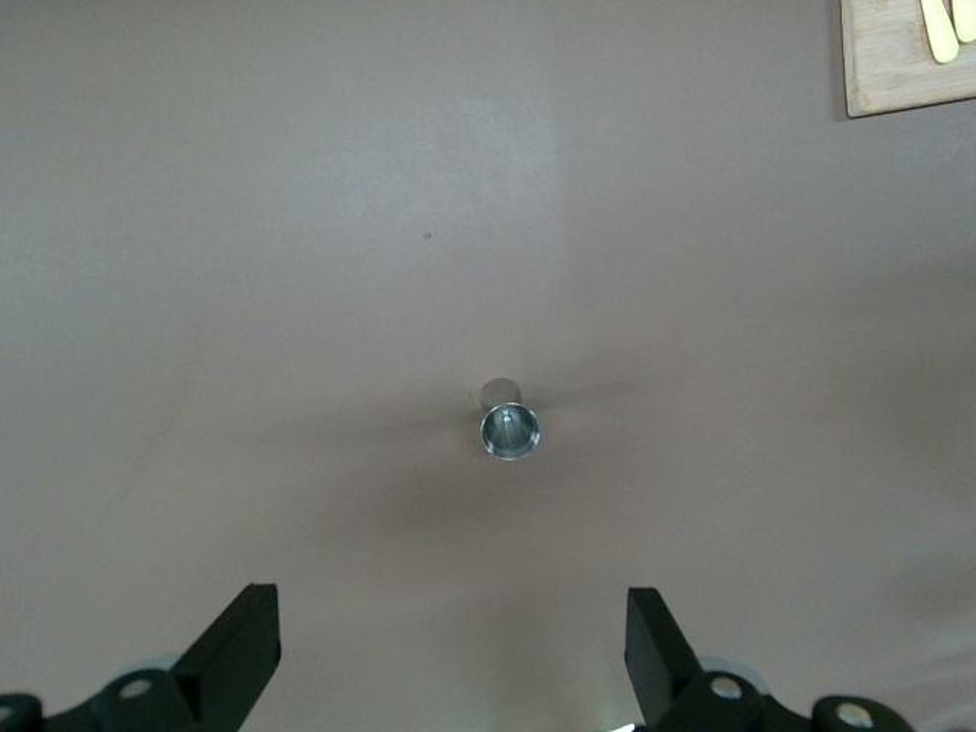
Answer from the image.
Q1. gripper has to go left to reach the small metal jigger at (510,429)? Answer yes or no.
A1. no

Q2. Compute the distance along the gripper's forward axis from the finger tips to the small metal jigger at (510,429). Answer in cm.
A2. around 35.4 cm

